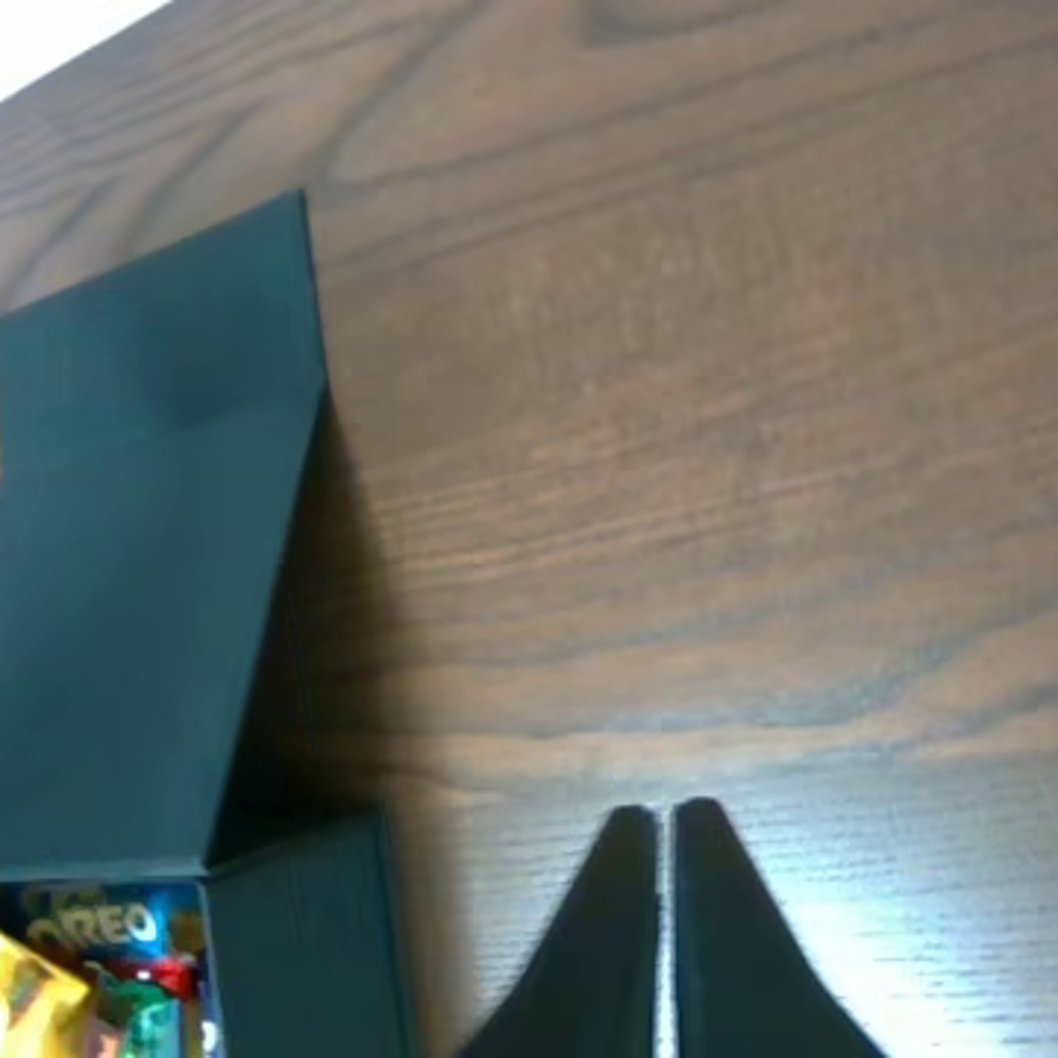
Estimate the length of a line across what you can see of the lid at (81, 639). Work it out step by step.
Real size ≈ 25.5 cm
Edge pixels: (16, 877), (193, 240)
Size in the image = √((193 − 16)² + (877 − 240)²) = 661 px
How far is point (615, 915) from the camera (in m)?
0.069
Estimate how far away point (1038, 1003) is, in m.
0.265
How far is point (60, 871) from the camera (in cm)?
30.9
